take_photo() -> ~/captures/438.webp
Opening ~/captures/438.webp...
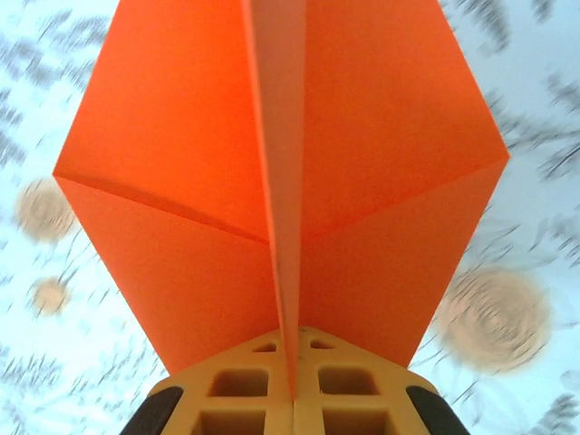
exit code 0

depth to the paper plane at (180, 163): 7.7 cm
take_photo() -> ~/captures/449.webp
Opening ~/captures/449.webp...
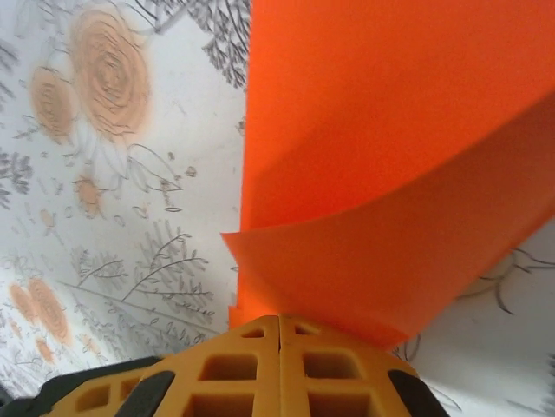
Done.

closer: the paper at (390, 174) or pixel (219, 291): The paper at (390, 174)
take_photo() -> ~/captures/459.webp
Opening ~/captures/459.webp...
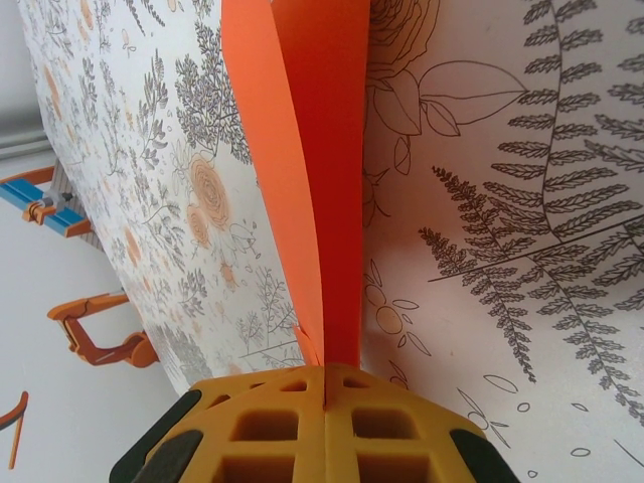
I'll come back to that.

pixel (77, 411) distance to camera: 60.9 cm
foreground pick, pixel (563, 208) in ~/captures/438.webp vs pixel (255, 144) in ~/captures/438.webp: Pixel (255, 144) in ~/captures/438.webp
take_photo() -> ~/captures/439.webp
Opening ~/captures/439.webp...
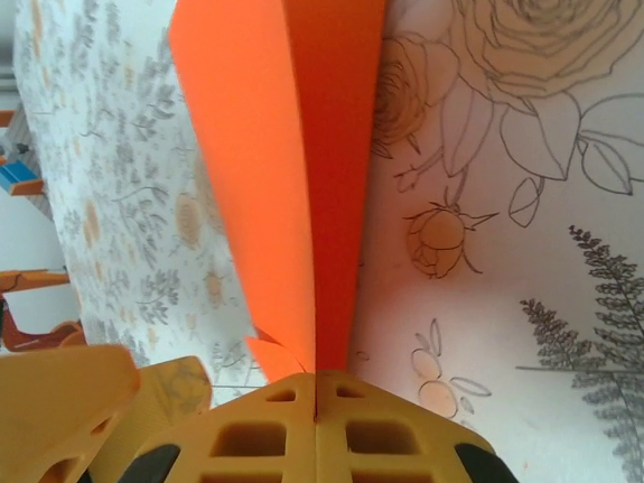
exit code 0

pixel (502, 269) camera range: 9.8 cm
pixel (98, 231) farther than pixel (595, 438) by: 30.5 cm
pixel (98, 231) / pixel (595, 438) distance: 40.3 cm
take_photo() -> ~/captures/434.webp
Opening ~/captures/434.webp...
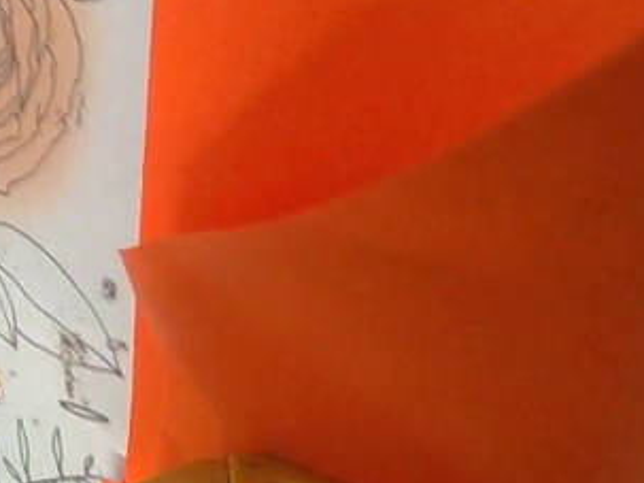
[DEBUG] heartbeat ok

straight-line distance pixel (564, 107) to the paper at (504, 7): 1.0 cm
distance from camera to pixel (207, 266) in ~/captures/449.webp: 11.6 cm
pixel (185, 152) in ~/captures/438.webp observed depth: 7.7 cm
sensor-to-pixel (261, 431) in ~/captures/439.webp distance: 7.3 cm
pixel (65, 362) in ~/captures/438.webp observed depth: 15.6 cm
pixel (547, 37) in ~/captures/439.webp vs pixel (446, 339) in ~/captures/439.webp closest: Pixel (547, 37) in ~/captures/439.webp
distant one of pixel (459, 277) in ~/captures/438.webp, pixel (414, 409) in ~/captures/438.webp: Pixel (459, 277) in ~/captures/438.webp
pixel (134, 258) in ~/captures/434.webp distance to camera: 9.1 cm
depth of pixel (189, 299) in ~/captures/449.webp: 12.8 cm
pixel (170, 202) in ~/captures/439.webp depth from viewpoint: 24.3 cm
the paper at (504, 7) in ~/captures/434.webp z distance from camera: 6.9 cm
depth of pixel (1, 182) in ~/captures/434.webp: 9.8 cm
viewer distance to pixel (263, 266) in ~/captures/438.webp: 7.8 cm
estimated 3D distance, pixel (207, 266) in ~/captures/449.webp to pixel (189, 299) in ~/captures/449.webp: 2.1 cm
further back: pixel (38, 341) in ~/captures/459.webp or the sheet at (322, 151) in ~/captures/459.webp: Pixel (38, 341) in ~/captures/459.webp
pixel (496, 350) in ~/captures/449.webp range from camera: 7.3 cm
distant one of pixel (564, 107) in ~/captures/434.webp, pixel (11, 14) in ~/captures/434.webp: Pixel (11, 14) in ~/captures/434.webp
